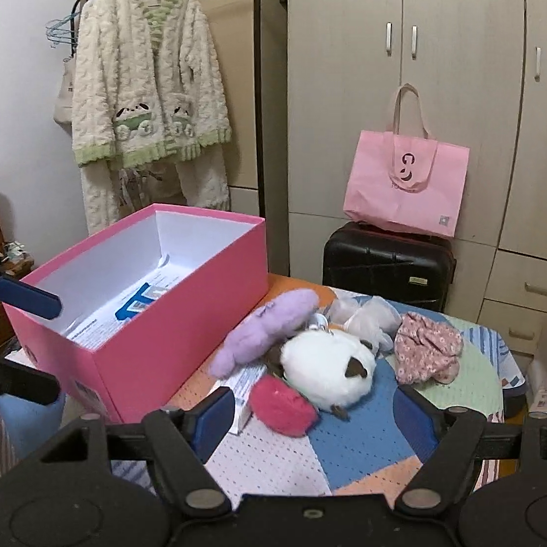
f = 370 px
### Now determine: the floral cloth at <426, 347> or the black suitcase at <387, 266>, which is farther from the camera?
Looks like the black suitcase.

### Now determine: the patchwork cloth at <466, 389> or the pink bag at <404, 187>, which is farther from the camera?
Looks like the pink bag.

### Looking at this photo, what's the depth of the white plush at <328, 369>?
Maybe 31 centimeters.

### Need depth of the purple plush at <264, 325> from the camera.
Around 33 centimeters.

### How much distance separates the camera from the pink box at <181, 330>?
I'd estimate 34 centimeters.

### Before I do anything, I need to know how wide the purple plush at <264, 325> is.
Looks like 4 centimeters.

